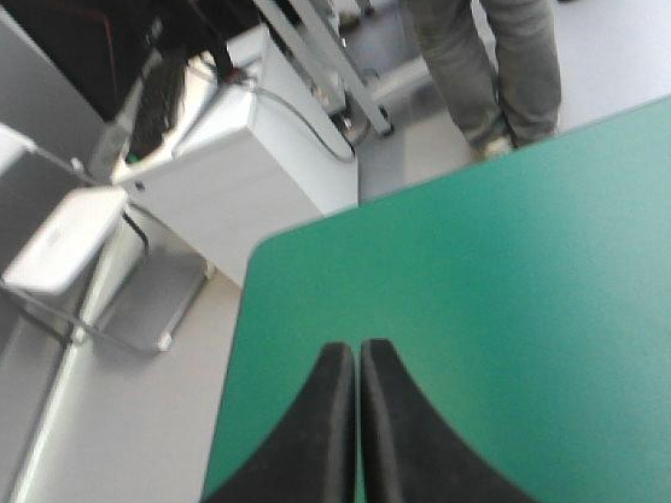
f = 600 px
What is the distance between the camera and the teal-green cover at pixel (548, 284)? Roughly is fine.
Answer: 0.48 metres
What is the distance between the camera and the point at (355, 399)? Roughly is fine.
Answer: 0.10 metres
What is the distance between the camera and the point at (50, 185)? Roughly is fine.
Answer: 2.54 metres
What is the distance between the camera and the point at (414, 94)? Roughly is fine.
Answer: 2.05 metres
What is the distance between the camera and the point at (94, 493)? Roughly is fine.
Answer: 1.79 metres
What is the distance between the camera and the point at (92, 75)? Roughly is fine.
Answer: 1.52 metres
